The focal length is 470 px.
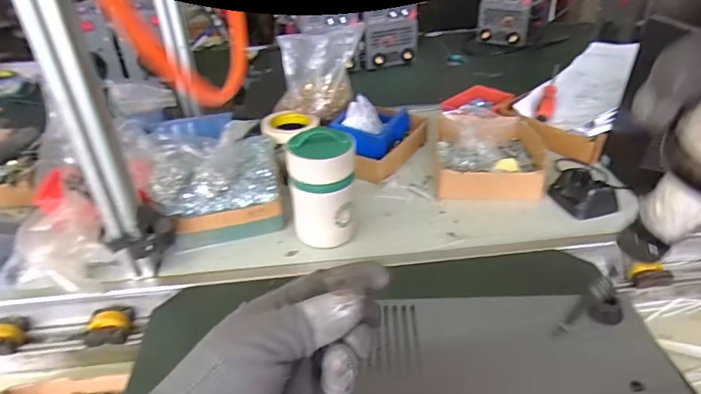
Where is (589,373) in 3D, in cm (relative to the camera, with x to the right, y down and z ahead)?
(16.4, 12.1, 32.2)

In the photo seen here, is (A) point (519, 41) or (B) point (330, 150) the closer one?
(B) point (330, 150)

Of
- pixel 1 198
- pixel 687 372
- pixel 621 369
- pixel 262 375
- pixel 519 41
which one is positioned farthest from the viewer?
pixel 519 41

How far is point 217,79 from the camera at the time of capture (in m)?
1.742

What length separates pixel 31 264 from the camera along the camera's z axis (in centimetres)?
65.4

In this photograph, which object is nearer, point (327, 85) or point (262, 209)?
point (262, 209)

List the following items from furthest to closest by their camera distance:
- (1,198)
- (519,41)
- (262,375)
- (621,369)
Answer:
1. (519,41)
2. (1,198)
3. (621,369)
4. (262,375)

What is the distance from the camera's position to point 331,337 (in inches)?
8.79

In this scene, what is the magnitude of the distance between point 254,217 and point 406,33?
2.867ft

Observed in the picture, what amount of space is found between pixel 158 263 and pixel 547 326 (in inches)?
21.41

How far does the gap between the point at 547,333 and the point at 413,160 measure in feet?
1.993

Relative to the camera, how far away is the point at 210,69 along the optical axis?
1.720 meters

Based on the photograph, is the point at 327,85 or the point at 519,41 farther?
the point at 519,41

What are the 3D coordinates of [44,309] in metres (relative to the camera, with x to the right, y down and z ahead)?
(-0.436, 0.160, 0.668)

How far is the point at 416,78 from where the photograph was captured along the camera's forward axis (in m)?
1.453

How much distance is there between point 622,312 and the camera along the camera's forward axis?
0.349 metres

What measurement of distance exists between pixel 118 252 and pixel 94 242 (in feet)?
0.113

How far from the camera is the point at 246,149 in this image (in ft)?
2.711

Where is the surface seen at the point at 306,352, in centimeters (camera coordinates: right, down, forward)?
(-2.1, 7.4, 22.2)

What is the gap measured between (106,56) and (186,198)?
2.640 ft

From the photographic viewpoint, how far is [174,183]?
71.5 centimetres

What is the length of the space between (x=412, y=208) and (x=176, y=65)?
574 millimetres

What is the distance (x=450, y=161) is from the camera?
34.13 inches
